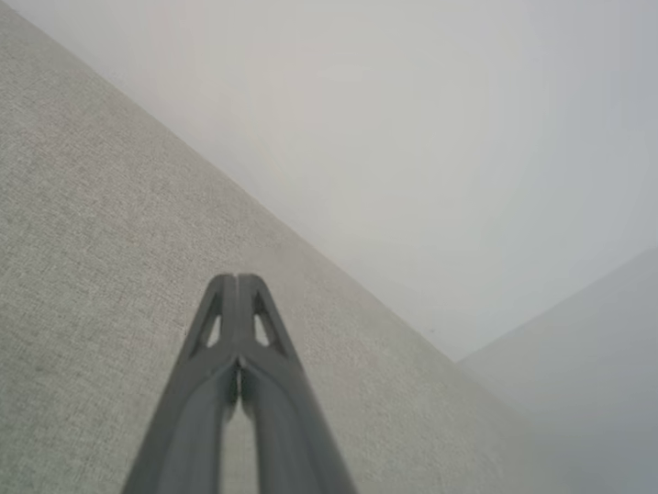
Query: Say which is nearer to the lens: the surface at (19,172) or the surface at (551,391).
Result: the surface at (19,172)
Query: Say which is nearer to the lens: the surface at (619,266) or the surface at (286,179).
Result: the surface at (286,179)
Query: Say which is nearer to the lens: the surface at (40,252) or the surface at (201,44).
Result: the surface at (40,252)
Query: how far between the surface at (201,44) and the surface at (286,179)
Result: 21.9 centimetres
